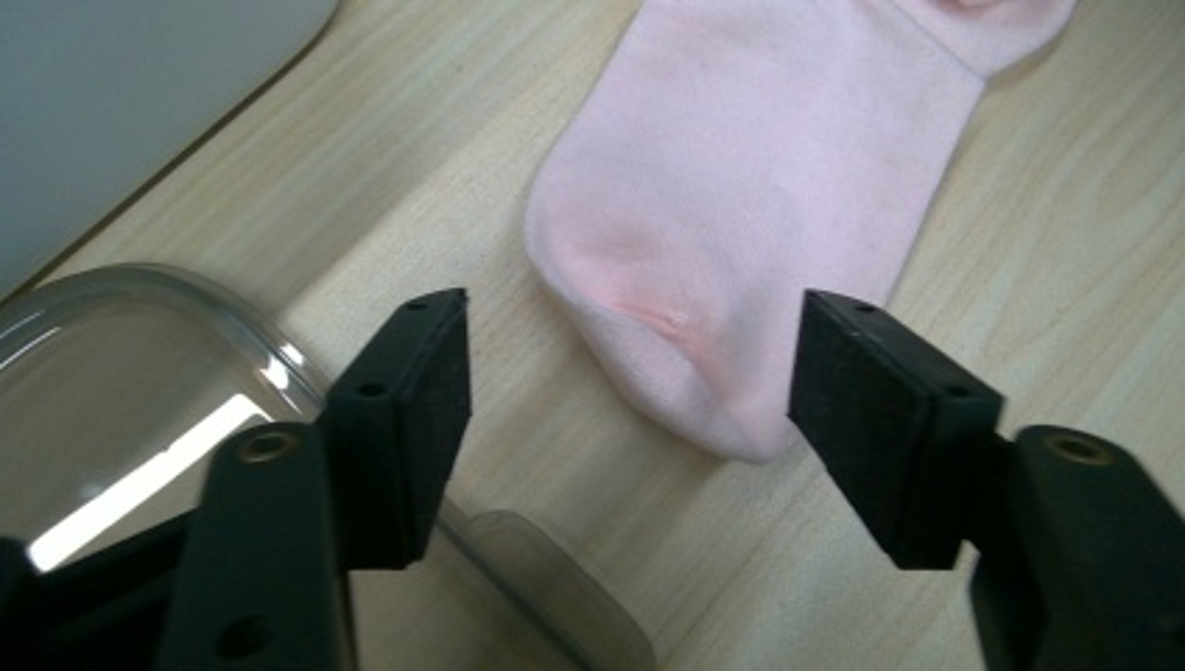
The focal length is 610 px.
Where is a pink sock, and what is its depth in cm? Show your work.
Position in the image: (739, 177)
Edge pixels: (618, 50), (911, 241)
Span in the image = √((911 − 618)² + (241 − 50)²) = 350 px
Real span ≈ 8.2 cm
Depth = focal length × real span / span in the image = 610 × 8.2 / 350 = 14.3 cm
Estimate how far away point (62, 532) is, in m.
0.12
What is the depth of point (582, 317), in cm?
13.0
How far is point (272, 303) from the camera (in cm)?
12.9
